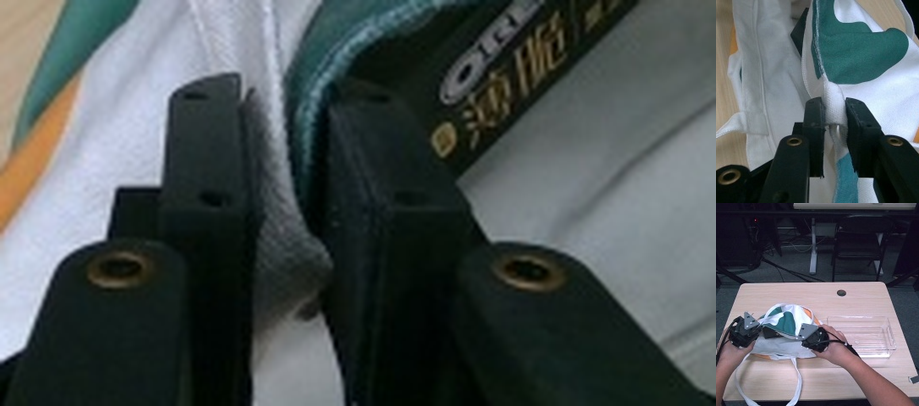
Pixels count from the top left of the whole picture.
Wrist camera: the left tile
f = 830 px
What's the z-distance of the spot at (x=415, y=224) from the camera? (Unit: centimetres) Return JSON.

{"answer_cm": 8.1}

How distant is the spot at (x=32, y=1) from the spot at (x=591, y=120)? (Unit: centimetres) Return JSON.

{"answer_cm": 20.5}

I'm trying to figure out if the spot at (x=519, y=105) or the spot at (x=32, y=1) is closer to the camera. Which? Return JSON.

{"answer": "spot at (x=519, y=105)"}

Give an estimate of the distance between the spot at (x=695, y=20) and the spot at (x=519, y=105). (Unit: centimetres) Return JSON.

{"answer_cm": 5.5}

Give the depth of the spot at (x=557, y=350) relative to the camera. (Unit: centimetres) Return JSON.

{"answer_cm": 6.9}

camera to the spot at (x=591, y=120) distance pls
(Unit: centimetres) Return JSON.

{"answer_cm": 23.5}

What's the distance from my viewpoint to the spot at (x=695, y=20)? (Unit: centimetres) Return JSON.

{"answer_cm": 23.8}

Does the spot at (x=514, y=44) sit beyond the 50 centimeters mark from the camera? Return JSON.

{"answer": false}

